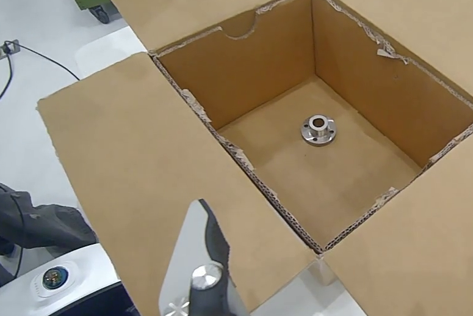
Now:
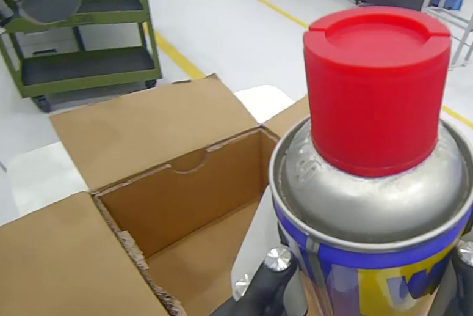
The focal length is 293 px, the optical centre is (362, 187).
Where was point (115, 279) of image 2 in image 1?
[180, 127]
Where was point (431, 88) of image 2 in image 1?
moved
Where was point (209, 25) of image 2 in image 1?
out of view
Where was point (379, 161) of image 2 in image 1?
moved
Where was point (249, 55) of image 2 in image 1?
out of view
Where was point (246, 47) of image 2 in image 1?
out of view
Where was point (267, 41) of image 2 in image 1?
out of view
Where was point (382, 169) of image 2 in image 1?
moved
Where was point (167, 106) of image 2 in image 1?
out of view
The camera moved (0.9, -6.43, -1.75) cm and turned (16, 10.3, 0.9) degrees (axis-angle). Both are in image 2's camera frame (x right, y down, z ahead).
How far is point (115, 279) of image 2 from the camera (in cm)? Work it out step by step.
Same point in image 1: (180, 127)
Lens distortion: too large to triangulate
Depth ≈ 25.8 cm
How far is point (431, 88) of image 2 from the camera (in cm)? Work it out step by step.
Same point in image 1: it moved, so can't triangulate
Depth ≈ 6.4 cm
